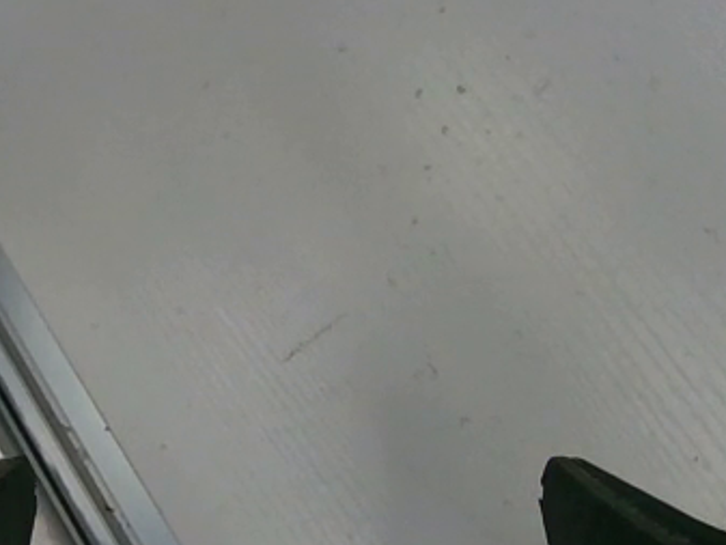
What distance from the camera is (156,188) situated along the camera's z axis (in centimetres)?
34.2

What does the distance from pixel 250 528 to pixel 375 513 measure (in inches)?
1.87

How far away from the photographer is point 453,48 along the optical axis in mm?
329

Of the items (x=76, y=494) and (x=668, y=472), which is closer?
(x=668, y=472)

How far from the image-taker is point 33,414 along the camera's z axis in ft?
1.093

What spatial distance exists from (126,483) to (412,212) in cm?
15.1

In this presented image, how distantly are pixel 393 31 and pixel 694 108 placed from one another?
0.113 metres

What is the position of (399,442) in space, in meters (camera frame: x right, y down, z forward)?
(0.013, 0.061, 0.301)

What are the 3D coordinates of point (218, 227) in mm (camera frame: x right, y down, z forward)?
(-57, -17, 333)

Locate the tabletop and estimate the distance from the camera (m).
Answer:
(457, 147), 0.320 m

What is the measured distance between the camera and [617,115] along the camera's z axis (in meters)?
0.310

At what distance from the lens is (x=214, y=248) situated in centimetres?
33.1

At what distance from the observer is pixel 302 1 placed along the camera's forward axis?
1.134ft

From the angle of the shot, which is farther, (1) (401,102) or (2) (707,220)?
(1) (401,102)

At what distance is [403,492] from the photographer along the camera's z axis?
11.67 inches

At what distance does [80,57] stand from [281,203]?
0.380 ft

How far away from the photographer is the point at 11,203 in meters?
0.355

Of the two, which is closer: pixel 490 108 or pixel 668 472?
pixel 668 472
